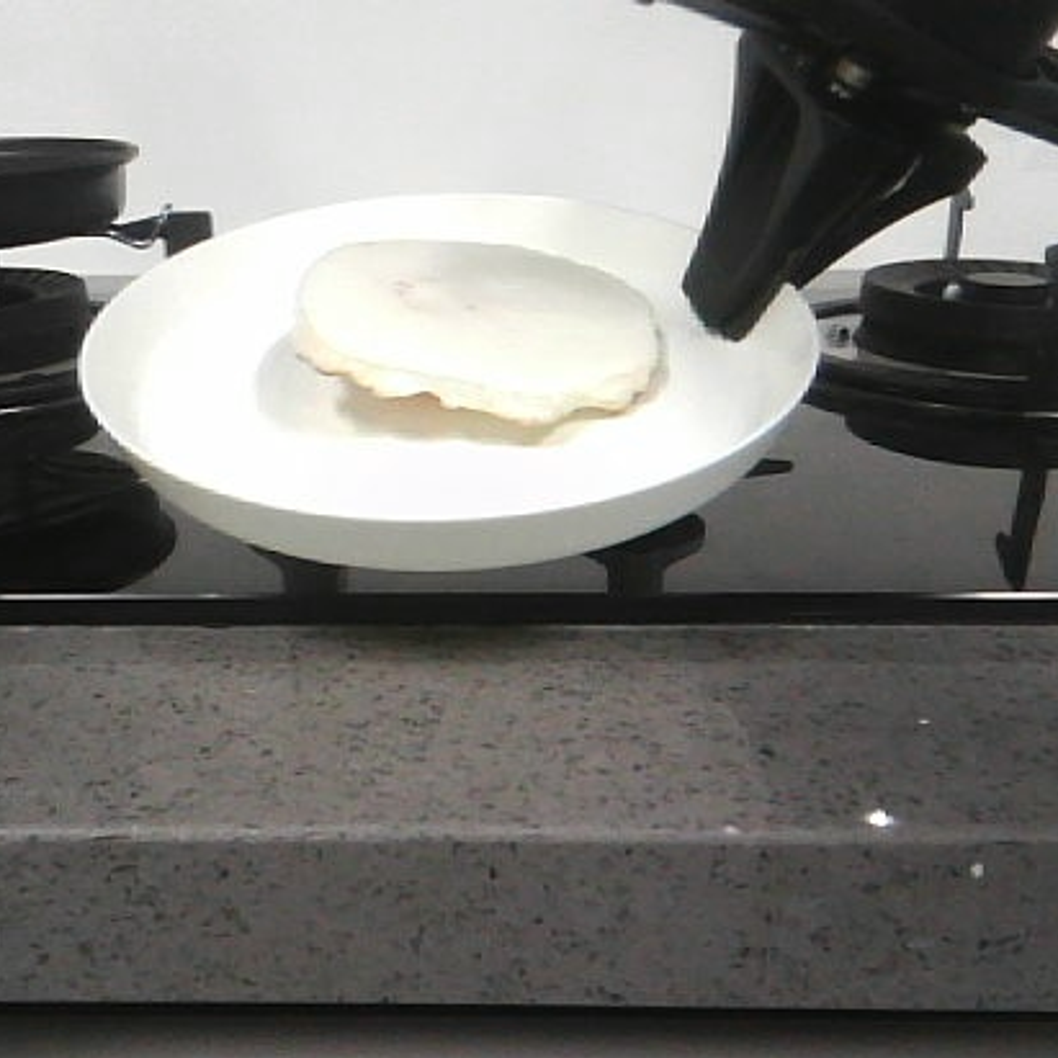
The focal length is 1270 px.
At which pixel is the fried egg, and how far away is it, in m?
(529, 317), 0.536 m
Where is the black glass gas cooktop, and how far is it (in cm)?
(1010, 433), 44.3 cm
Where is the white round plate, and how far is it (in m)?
(449, 382), 0.297 m
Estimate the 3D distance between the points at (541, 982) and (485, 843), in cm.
3.3
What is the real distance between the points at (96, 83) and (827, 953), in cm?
69.6
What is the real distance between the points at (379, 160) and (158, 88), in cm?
13.7
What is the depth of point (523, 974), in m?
0.243
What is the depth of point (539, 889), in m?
0.235
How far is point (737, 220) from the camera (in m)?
0.339
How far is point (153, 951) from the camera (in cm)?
24.2
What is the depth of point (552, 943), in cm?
24.0
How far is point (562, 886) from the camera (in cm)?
23.4
